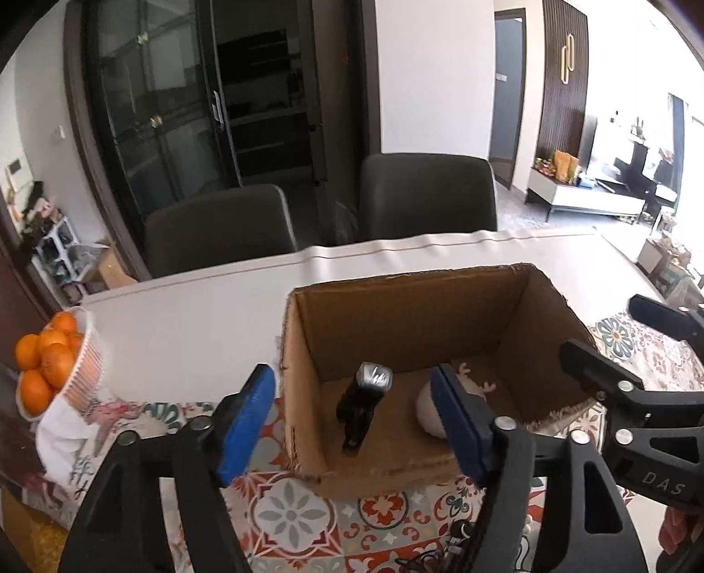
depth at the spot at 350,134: 1.31 meters
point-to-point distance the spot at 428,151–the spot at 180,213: 1.15 meters
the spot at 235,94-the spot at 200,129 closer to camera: the spot at 200,129
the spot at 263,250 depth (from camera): 0.56 meters
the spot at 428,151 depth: 1.23 meters
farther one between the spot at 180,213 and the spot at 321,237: the spot at 321,237
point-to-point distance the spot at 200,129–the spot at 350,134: 0.77 meters
